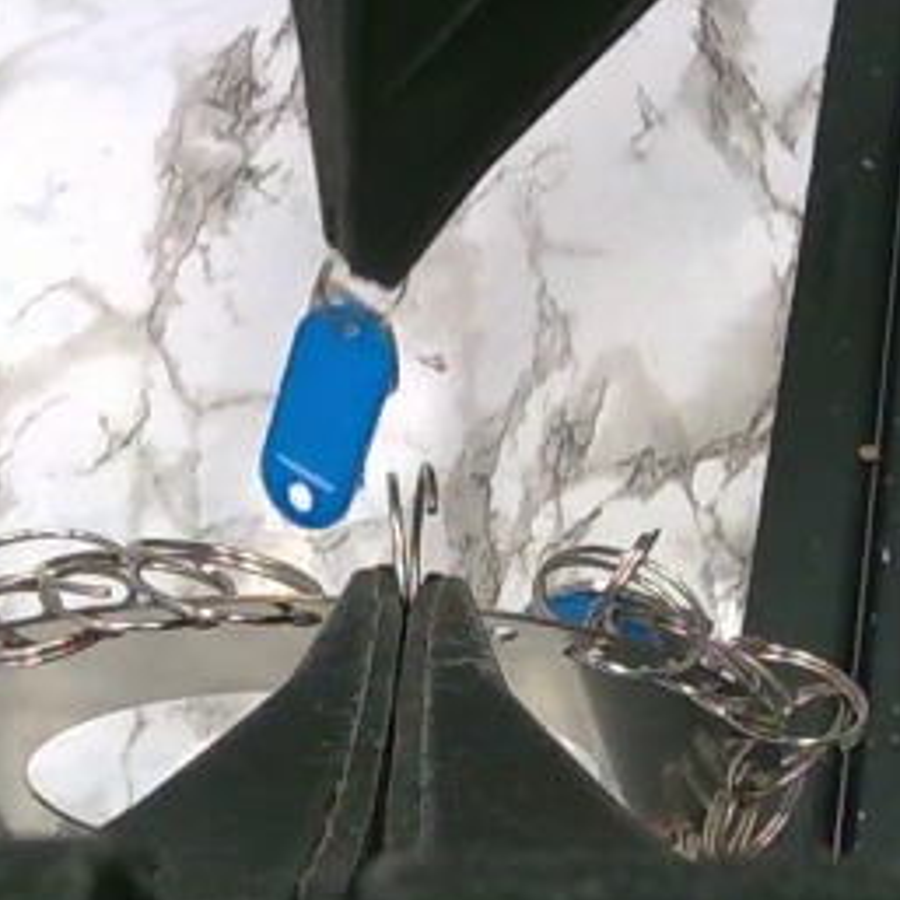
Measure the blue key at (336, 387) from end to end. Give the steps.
Actual size ≈ 4.4 cm
Endpoints: (299, 522), (360, 306)
Apparent size = √((360 − 299)² + (522 − 306)²) = 224 px
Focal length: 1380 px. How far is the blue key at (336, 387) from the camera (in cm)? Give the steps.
Depth = focal length × actual size / apparent size = 1380 × 4.4 / 224 = 27.1 cm
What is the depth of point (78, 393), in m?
0.42
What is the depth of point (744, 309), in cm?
45.6
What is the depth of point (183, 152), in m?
0.47
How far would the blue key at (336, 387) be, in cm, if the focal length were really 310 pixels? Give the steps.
Depth = focal length × actual size / apparent size = 310 × 4.4 / 224 = 6.1 cm
